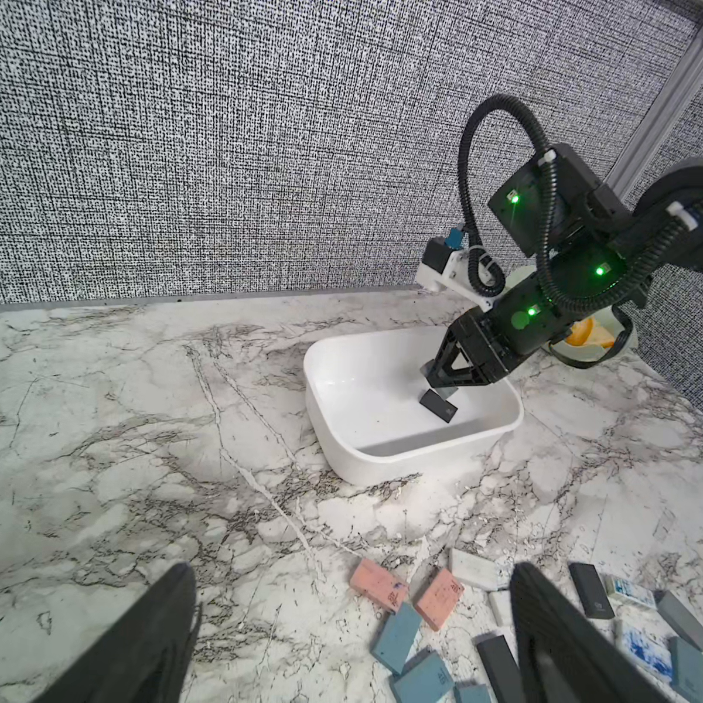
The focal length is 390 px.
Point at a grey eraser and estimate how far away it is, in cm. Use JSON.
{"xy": [682, 621], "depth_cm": 37.4}
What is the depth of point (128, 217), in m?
0.48
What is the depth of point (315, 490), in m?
0.39
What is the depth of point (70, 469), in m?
0.34
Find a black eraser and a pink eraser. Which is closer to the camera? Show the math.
Black eraser: at (584, 574), depth ≈ 38.3 cm
Pink eraser: at (436, 604), depth ≈ 33.3 cm
Depths: 33.3 < 38.3
Answer: pink eraser
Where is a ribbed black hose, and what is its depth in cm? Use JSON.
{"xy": [549, 184], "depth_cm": 28.5}
